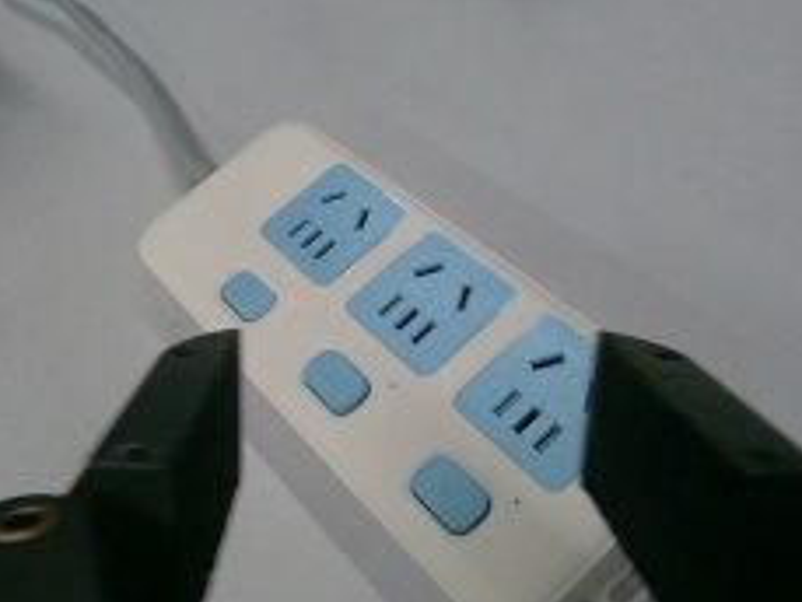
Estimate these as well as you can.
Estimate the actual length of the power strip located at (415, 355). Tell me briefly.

About 17.4 cm.

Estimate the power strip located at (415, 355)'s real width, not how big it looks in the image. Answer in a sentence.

I'd put it at 6.8 cm.

